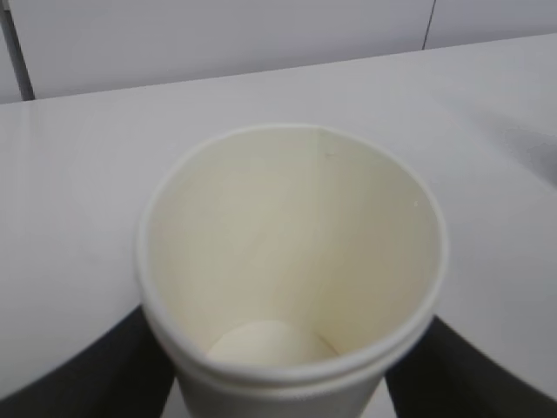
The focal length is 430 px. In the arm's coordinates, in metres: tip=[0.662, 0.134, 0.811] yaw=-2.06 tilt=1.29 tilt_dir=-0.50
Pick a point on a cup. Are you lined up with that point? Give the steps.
Cup: at (292, 243)
Where the gripper would land, going straight down: (279, 389)
Gap right in the image ≈ 0.001 m
Gap up in the image ≈ 0.022 m
Image right, in the arm's axes = (cos(yaw), sin(yaw)) = (cos(-2.06), sin(-2.06)) = (-0.470, -0.883)
Image up, in the arm's axes = (-sin(yaw), cos(yaw)) = (0.883, -0.470)
Move = gap right × image right + gap up × image up = 0.001 × (-0.470, -0.883) + 0.022 × (0.883, -0.470) = (0.019, -0.011) m
Target = tip + move = (0.662, 0.134) + (0.019, -0.011) = (0.681, 0.123) m
Distance to move = √(0.019² + (-0.011)²) = 0.022 m
Lined up (within 0.02 m)? 0.022 ≥ 0.02, so no
